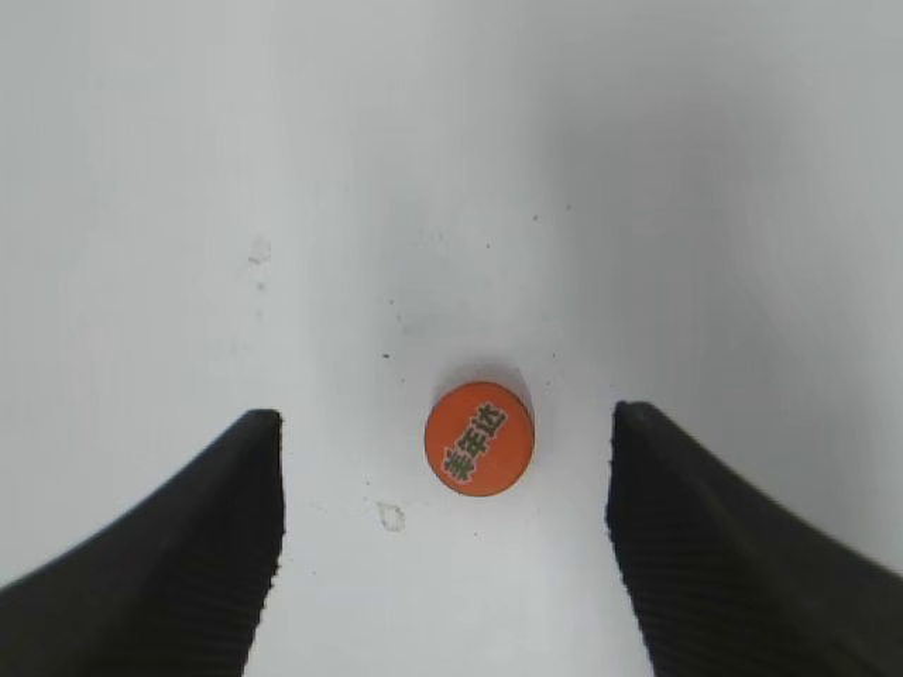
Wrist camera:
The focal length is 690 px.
The left/right displacement of the orange cap relative to the tool tip is 0.9 centimeters right.
From the viewpoint of this photo, the orange cap is 17.2 centimeters away.
